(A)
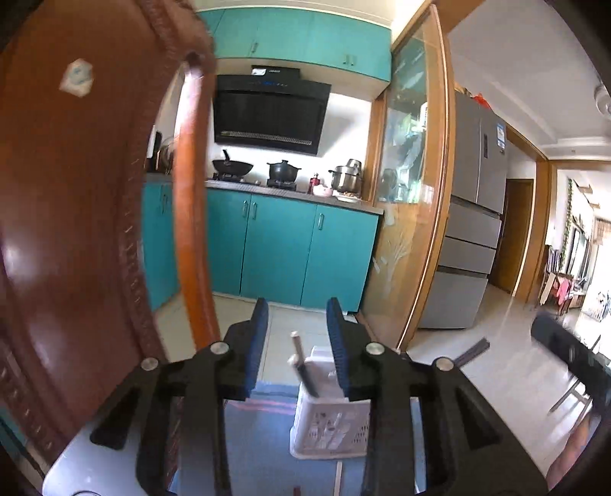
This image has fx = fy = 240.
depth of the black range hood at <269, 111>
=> 1.582 m
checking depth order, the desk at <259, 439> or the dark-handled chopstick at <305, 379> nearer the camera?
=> the dark-handled chopstick
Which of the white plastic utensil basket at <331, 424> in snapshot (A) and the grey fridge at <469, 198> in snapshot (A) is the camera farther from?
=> the grey fridge
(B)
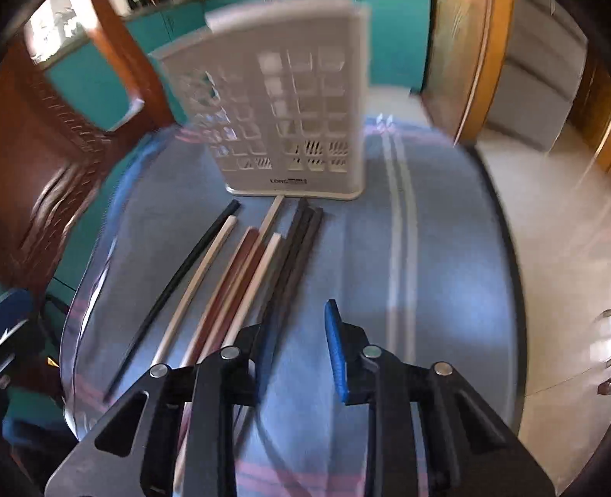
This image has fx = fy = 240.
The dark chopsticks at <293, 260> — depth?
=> 0.167 m
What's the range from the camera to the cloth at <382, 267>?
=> 0.157 m
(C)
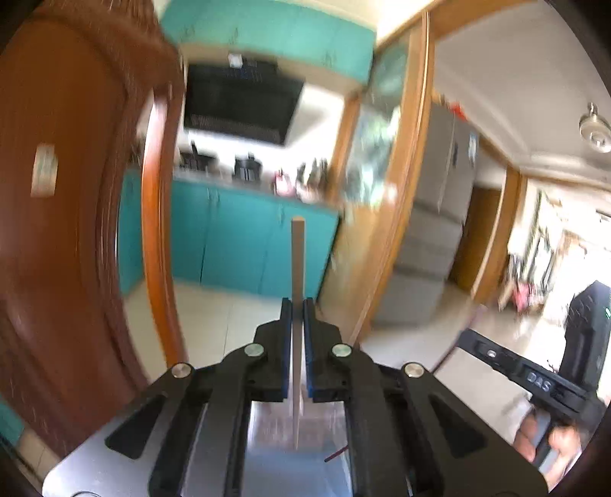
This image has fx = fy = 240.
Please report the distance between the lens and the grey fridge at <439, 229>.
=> 1.536 m
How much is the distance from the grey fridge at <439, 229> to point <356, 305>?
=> 0.974 m
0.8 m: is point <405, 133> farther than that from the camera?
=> yes
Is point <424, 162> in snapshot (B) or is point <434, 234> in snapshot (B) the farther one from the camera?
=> point <424, 162> in snapshot (B)
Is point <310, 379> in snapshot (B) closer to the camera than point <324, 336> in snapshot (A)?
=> yes
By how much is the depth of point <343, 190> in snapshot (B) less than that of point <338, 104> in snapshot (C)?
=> 1.650 m
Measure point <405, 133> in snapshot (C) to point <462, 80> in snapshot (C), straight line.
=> 2.083 m
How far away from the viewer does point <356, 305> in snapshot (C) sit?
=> 1.139 m
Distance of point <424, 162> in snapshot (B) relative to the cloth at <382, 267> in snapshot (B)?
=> 0.127 m
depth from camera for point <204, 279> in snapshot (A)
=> 0.280 m
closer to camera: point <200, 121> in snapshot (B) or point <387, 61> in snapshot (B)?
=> point <200, 121> in snapshot (B)
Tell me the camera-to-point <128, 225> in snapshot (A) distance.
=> 0.152 m
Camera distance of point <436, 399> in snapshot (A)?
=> 0.054 m
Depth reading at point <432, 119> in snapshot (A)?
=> 0.888 m
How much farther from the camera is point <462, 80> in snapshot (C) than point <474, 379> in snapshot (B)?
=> 1.549 m
